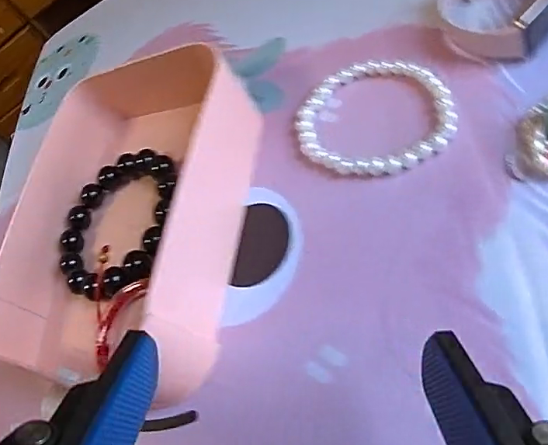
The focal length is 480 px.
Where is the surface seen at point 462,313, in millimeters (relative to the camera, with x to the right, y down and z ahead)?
(69, 34, 162)

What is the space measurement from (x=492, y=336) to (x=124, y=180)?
0.221 meters

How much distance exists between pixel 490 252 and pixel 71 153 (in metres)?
0.244

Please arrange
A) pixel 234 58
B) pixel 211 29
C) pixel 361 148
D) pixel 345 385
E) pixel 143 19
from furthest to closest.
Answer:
1. pixel 143 19
2. pixel 211 29
3. pixel 234 58
4. pixel 361 148
5. pixel 345 385

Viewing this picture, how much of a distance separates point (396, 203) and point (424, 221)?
0.015 m

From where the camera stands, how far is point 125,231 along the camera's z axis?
260mm

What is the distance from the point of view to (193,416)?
192 mm

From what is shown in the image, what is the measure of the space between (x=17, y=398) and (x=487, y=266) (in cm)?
26.9

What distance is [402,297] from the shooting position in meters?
0.175

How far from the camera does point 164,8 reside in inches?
14.51

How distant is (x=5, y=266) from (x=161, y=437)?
130 millimetres

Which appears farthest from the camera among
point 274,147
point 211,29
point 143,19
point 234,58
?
point 143,19

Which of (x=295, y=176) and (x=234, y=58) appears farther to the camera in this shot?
(x=234, y=58)

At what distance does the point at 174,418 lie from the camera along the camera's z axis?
196 millimetres

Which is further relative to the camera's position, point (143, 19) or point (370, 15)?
point (143, 19)

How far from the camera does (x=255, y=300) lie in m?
0.205

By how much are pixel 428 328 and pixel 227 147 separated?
0.118 meters

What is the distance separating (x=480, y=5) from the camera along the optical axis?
0.719 feet

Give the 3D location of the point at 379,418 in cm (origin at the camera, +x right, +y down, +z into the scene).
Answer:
(3.8, 7.1, 15.9)

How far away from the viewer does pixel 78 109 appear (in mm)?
282

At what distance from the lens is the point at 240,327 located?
20.2cm

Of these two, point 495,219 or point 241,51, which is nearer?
point 495,219

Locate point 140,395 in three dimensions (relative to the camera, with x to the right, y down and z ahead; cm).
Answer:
(-3.1, 3.9, 10.0)
